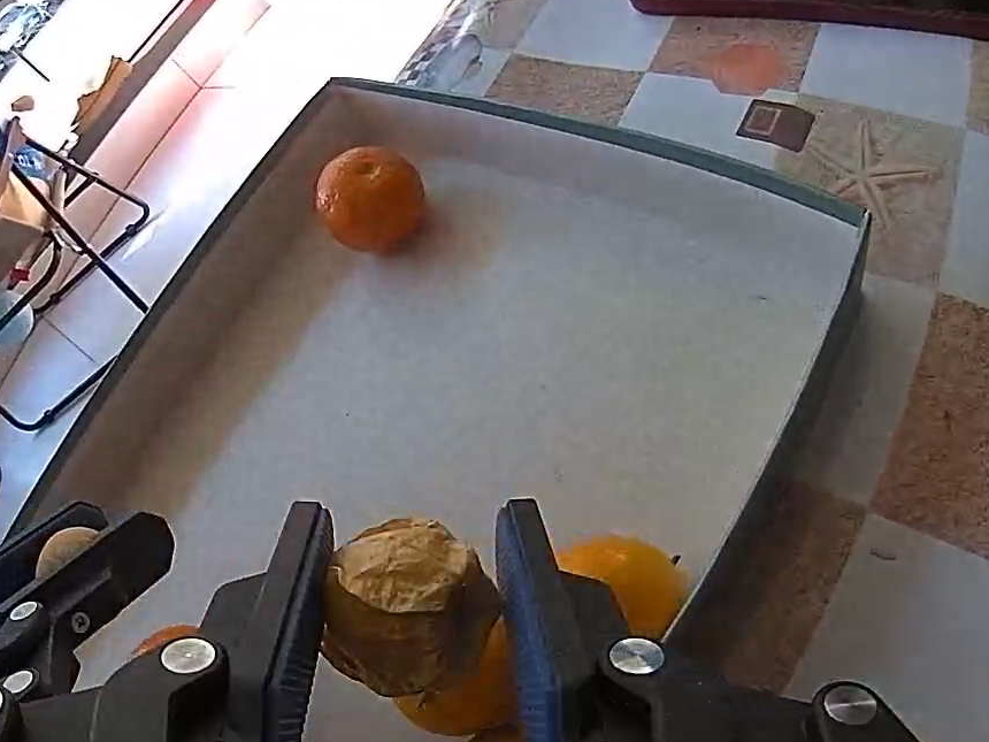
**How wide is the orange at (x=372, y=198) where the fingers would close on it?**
Approx. 3.7 centimetres.

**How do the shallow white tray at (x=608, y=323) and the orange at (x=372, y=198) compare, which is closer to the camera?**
The shallow white tray.

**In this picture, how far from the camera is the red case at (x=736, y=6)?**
Approx. 23.5 centimetres.

